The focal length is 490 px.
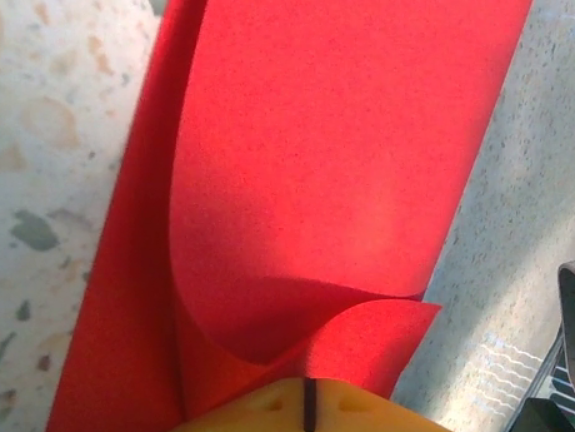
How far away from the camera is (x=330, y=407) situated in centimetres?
7.6

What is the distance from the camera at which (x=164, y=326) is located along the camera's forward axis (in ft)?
0.206

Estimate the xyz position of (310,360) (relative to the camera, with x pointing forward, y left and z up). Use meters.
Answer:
(0.091, -0.004, -0.027)

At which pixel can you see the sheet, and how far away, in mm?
(341, 115), 79 mm

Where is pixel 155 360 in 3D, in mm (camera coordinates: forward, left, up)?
(63, 17, -19)

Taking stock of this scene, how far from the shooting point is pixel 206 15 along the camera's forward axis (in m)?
0.055

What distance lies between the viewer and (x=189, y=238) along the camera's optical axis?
0.062 m

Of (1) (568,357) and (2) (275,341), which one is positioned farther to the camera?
(1) (568,357)

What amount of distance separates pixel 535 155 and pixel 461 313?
0.078m

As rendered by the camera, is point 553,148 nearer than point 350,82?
No

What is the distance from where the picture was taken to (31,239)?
0.047 meters

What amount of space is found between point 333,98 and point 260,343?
4.1 centimetres

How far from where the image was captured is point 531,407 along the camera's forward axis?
0.148 meters

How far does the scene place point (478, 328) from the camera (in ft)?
0.694

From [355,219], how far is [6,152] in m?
0.060

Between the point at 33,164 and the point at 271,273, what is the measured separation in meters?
0.039

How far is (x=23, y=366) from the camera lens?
5.0cm
